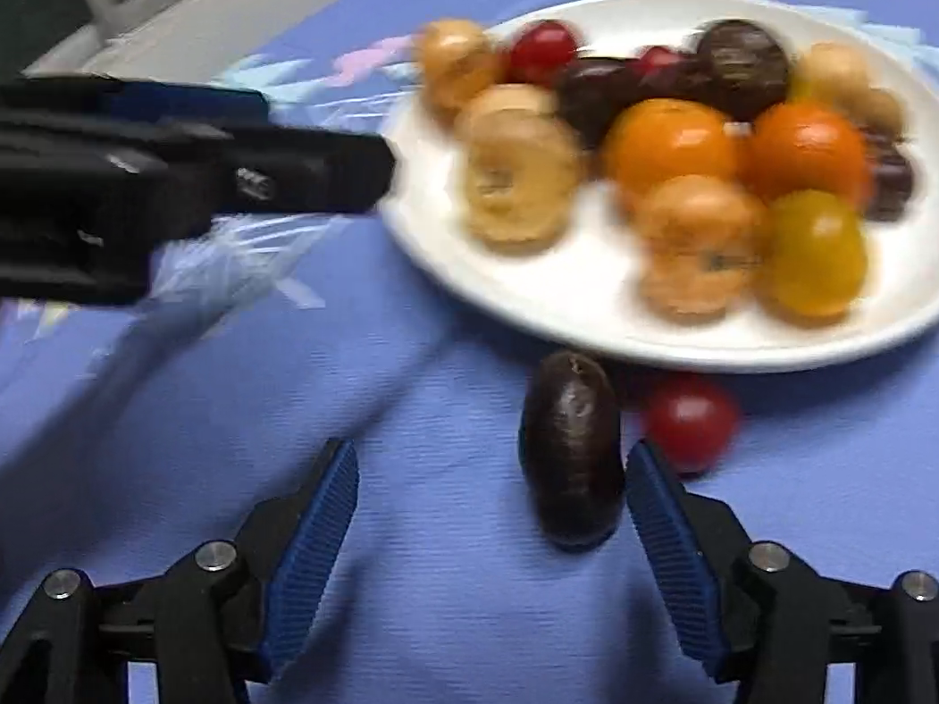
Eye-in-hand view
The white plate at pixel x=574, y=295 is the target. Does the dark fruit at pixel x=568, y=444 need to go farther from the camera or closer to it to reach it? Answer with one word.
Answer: Farther
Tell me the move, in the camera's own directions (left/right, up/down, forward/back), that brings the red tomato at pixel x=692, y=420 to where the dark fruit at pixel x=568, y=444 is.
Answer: Left by 3.3 cm / down by 0.2 cm / back by 1.3 cm
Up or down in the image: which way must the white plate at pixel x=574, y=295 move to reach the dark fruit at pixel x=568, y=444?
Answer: Down
